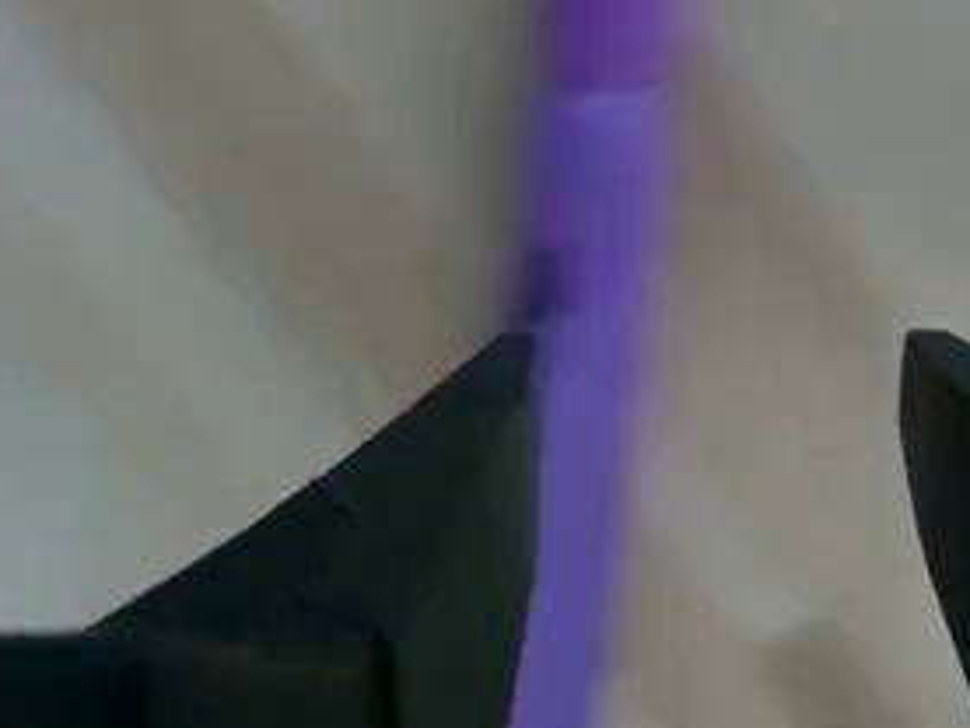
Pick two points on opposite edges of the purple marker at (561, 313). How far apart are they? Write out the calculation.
Physical span ≈ 1.5 cm
Opposite edges: (518, 311), (641, 319)
Span in the image = √((641 − 518)² + (319 − 311)²) = 123 px
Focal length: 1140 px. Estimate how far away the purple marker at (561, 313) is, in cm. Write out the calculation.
Distance from the camera = focal length × physical span / span in the image = 1140 × 1.5 / 123 = 13.9 cm
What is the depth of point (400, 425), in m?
0.084
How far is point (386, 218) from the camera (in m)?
0.156
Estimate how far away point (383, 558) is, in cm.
6.5
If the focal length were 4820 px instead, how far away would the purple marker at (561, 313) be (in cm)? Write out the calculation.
Distance from the camera = focal length × physical span / span in the image = 4820 × 1.5 / 123 = 58.8 cm
